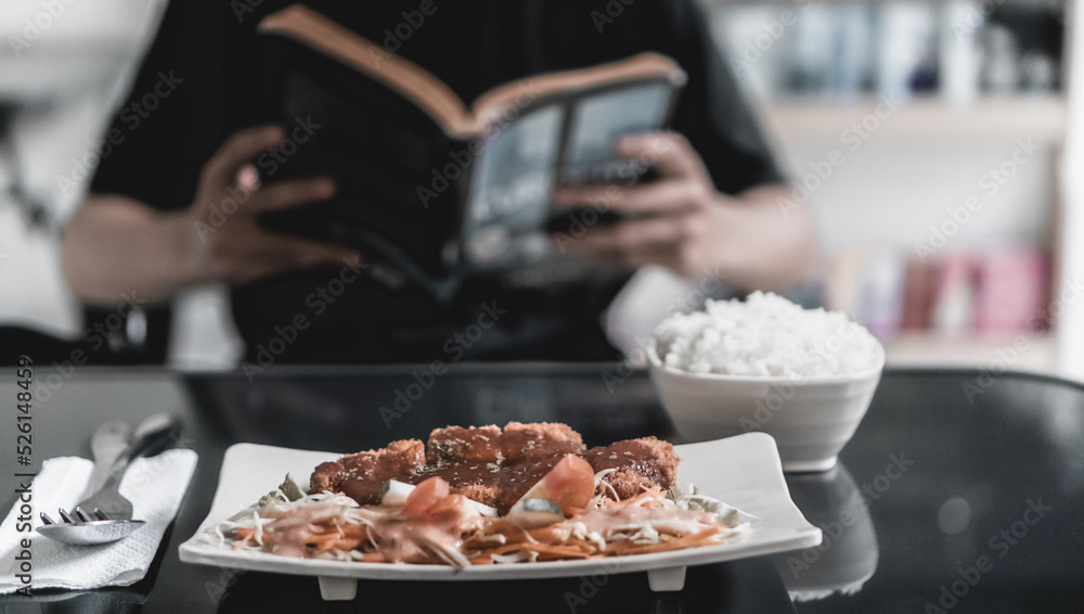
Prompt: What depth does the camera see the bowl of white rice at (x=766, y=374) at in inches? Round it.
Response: Approximately 29 inches

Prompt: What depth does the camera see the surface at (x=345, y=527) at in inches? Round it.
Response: Approximately 24 inches

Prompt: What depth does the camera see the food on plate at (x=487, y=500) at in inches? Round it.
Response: Approximately 25 inches

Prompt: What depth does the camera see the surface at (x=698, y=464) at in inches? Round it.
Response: Approximately 27 inches

